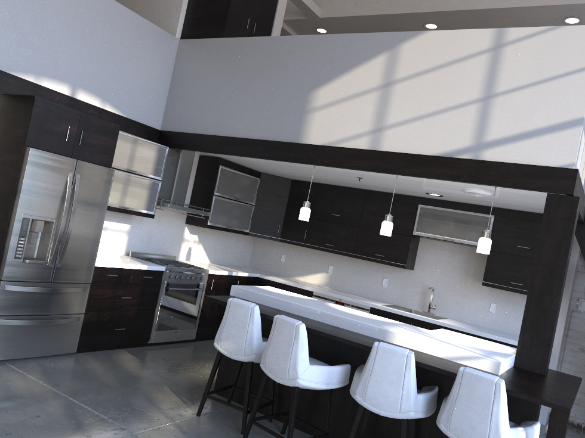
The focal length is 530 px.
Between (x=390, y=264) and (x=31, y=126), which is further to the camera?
(x=390, y=264)

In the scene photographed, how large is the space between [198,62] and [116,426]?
13.3 feet

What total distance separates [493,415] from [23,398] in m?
3.09

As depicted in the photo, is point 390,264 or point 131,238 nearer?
point 131,238

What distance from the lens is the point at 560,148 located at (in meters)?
3.99

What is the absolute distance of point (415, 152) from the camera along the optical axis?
15.0 ft

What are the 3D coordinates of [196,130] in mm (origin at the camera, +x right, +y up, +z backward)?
(-1072, 987, -5921)

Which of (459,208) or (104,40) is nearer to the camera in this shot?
(104,40)

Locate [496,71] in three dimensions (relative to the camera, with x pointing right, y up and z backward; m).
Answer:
(1.65, 1.20, -4.31)

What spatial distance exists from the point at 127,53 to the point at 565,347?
5948 mm

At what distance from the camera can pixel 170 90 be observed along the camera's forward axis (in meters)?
6.22

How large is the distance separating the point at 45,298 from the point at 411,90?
12.0 feet

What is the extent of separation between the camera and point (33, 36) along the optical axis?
15.7 feet

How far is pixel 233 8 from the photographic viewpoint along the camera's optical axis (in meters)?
6.02

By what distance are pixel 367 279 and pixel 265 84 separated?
303 cm

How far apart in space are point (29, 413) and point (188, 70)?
4.04 m

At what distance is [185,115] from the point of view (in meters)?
6.04

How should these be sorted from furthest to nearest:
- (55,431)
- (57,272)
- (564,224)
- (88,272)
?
(88,272) → (57,272) → (564,224) → (55,431)

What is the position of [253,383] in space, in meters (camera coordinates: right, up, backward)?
(-0.33, -1.38, -4.43)

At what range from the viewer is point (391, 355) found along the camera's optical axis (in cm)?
330

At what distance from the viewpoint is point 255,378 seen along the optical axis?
443cm

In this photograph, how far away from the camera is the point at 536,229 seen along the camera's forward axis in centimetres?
584

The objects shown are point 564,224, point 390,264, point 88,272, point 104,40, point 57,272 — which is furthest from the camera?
point 390,264
